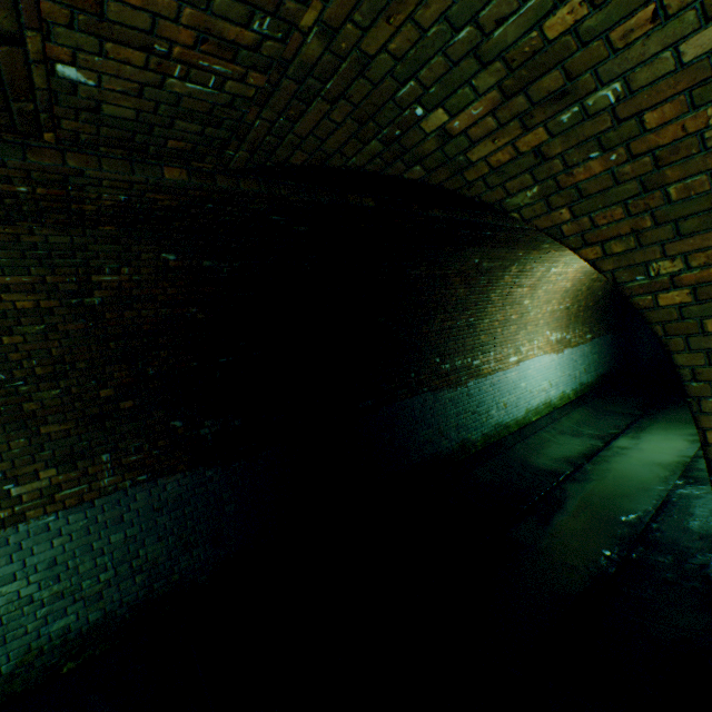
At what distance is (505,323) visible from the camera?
8.91m

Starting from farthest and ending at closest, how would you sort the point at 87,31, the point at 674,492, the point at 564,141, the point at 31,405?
1. the point at 674,492
2. the point at 31,405
3. the point at 564,141
4. the point at 87,31

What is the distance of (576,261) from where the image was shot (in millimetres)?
8992

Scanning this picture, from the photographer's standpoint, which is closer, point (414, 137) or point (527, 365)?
point (414, 137)

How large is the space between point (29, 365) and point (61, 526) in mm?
1756

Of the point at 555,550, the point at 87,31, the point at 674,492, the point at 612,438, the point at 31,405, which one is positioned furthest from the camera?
the point at 612,438

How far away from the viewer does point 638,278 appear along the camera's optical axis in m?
1.98

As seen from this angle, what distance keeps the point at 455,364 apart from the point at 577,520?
3.54 metres

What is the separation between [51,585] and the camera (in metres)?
3.71

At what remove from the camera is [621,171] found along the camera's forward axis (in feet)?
5.57

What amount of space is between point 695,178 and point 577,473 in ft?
25.4

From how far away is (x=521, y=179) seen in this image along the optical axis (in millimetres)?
1936

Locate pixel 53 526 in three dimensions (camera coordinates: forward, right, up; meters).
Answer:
(3.74, -3.17, -1.79)

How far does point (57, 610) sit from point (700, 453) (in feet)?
35.9

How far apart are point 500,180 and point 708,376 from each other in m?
1.57

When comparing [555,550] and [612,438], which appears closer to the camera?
[555,550]

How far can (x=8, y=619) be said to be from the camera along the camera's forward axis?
3.50m

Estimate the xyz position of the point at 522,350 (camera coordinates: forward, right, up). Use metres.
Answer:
(9.59, 4.48, 0.13)

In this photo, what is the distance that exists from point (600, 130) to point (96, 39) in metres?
2.11

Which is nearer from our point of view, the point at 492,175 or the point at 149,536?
the point at 492,175

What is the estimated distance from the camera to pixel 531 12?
1318mm

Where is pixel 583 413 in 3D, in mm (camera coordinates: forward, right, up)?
(10766, 6880, -1733)

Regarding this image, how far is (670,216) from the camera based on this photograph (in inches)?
68.0
